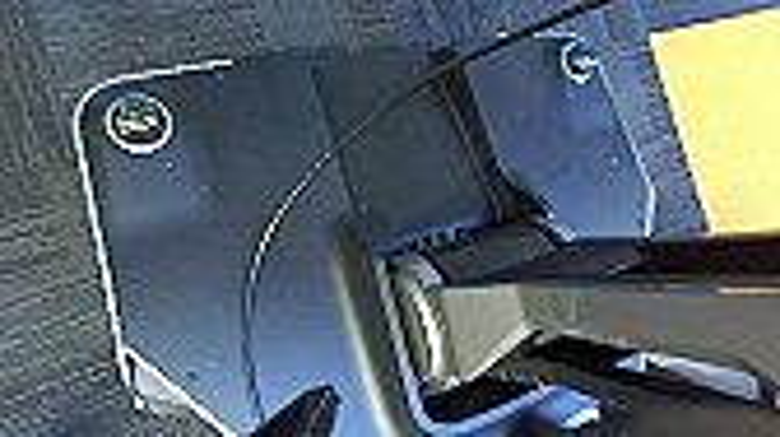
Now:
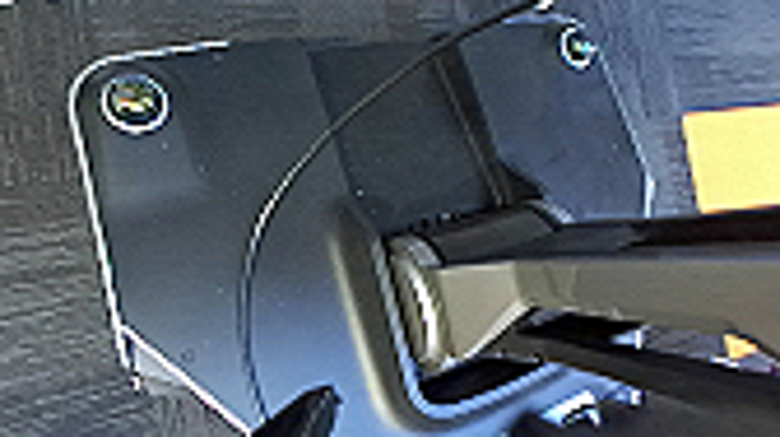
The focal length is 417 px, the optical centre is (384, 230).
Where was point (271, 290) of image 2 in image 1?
[275, 309]
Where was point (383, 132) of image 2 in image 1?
[385, 148]
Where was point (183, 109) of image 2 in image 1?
[187, 128]
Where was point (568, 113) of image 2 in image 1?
[569, 128]
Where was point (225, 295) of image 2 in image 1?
[227, 313]
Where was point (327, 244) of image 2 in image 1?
[330, 262]
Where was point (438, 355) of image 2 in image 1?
[443, 374]
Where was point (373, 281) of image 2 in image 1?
[378, 304]
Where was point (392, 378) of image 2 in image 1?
[396, 398]
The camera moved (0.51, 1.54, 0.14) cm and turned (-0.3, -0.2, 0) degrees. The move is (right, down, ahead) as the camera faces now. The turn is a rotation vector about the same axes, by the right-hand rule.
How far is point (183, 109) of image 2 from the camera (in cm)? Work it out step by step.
In image 1: (187, 128)
Lens distortion: small
Corrected for the turn = (187, 128) rotated by (0.3, 0.2, 0) degrees = (189, 126)
Disparity in y = 126 − 109 = 17 px
Pixels from centre = 126 − 230 = -104 px
Depth = (focal length × move down − pixels from centre × move ahead) / disparity = (417 × 1.54 − (-104) × 0.14) / 17 = (642.18 − (-14.56)) / 17 = 656.74 / 17 = 38.6 cm
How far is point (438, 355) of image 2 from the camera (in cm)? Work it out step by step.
In image 1: (443, 374)
Lens distortion: small
Corrected for the turn = (443, 374) rotated by (0.3, 0.2, 0) degrees = (444, 372)
Disparity in y = 372 − 355 = 17 px
Pixels from centre = 372 − 230 = 142 px
Depth = (focal length × move down − pixels from centre × move ahead) / disparity = (417 × 1.54 − 142 × 0.14) / 17 = (642.18 − 19.88) / 17 = 622.3 / 17 = 36.6 cm
